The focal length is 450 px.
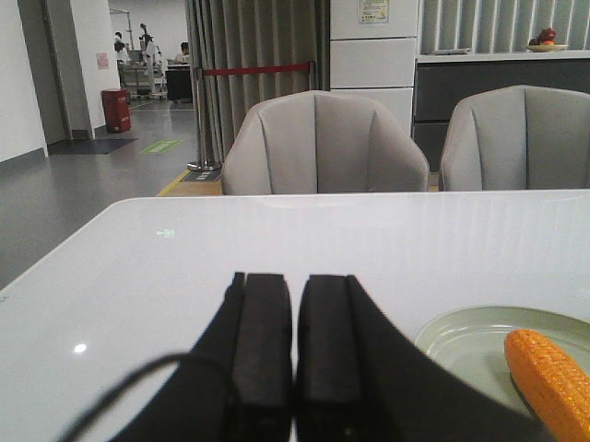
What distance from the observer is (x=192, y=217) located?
0.77m

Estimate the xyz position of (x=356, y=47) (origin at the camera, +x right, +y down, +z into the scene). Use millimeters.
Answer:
(394, -996, 2951)

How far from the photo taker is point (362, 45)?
294.1 centimetres

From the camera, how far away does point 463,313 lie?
425 millimetres

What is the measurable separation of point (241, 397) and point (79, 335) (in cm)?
45.1

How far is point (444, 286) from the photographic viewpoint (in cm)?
52.9

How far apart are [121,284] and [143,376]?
0.18 m

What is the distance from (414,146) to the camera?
1059 mm

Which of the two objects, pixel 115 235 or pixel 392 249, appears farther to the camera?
pixel 115 235

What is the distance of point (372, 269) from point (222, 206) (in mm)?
341

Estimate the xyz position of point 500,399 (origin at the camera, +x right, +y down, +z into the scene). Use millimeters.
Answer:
(156, 152, 349)

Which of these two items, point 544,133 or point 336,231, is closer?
point 336,231

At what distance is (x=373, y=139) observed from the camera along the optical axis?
1094 millimetres

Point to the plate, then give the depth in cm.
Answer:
(461, 335), 41.4 cm

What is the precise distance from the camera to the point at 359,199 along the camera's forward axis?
0.83 m

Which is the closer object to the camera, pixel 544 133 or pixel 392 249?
pixel 392 249

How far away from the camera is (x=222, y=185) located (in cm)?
101.8

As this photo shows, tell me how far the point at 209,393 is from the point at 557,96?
4.149ft
